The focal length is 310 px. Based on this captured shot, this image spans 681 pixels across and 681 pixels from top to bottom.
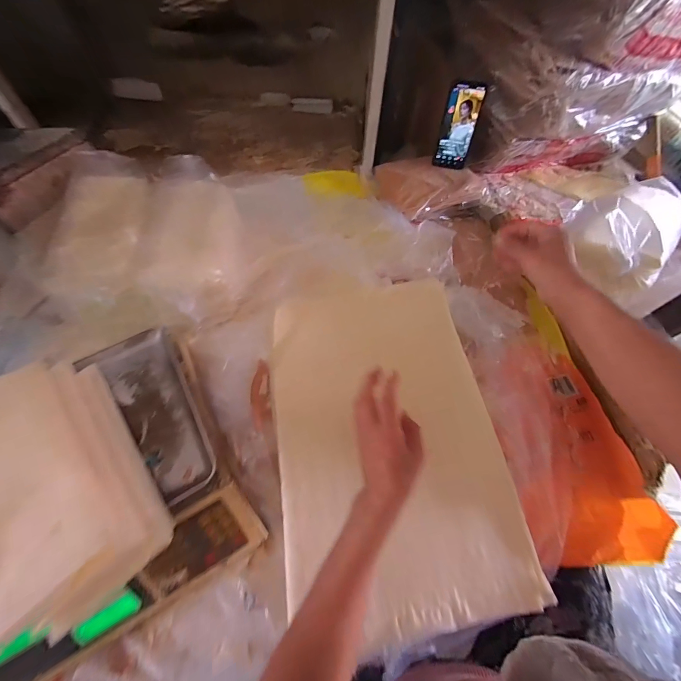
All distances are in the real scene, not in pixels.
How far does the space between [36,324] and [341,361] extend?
516 mm

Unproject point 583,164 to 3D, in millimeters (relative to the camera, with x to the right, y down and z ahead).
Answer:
(617, -447, 787)

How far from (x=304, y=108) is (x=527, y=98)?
0.648 m

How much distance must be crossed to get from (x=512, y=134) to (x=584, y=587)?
2.686ft

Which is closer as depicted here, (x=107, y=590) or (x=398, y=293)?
(x=107, y=590)

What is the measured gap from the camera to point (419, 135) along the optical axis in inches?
31.93

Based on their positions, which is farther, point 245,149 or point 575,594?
point 245,149

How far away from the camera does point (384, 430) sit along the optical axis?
1.118ft

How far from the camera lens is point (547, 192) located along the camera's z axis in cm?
73.3

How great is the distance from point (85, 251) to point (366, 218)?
19.59 inches

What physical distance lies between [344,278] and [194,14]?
87.2 cm

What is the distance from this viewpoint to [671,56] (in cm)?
59.5

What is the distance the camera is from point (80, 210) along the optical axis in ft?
1.795

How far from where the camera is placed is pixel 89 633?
1.117ft

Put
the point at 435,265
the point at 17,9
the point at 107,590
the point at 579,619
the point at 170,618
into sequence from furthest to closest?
the point at 17,9
the point at 435,265
the point at 579,619
the point at 170,618
the point at 107,590

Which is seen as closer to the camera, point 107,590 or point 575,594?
point 107,590

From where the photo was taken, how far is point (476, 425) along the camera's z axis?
48.4 cm

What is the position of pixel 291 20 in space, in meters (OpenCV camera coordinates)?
(-0.131, -0.859, 0.833)

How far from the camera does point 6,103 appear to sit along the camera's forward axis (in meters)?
0.611

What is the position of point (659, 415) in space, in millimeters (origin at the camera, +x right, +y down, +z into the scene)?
(296, 69, 288)

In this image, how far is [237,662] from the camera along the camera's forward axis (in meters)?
0.358

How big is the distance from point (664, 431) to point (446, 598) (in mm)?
317

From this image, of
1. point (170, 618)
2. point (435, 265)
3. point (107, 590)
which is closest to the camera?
point (107, 590)
